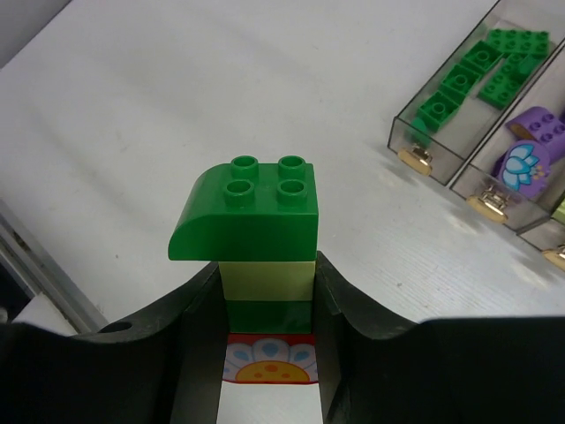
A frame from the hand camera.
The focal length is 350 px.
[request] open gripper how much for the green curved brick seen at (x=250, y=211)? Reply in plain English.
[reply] I'd say 4.4cm.
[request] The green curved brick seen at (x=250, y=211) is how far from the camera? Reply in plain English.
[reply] About 10.6cm.
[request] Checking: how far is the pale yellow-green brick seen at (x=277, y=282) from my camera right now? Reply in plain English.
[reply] About 12.0cm from the camera.
